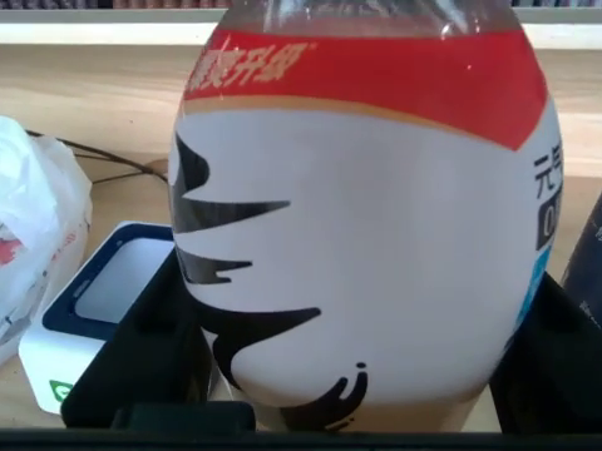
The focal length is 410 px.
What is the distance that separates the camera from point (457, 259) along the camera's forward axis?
0.063 metres

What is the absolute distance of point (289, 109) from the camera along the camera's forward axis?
5.9cm

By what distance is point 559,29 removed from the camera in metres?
0.309

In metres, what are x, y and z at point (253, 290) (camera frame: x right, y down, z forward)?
(-0.008, 0.011, 0.069)

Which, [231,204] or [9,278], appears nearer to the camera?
[231,204]

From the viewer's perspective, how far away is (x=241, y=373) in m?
0.079

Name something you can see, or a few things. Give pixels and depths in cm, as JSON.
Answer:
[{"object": "scanner", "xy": [102, 312], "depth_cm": 24.0}]

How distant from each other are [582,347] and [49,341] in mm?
245

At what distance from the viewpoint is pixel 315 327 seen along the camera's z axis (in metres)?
0.068

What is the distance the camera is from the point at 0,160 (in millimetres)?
394

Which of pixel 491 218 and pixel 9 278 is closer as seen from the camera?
pixel 491 218

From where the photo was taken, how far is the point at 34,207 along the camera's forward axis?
384 mm

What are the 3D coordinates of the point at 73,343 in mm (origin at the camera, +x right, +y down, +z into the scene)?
(-121, 63, 223)

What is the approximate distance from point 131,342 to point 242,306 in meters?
0.024

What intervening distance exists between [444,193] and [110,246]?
0.271 metres

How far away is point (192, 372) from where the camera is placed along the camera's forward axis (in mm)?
81

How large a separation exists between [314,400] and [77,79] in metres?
0.573
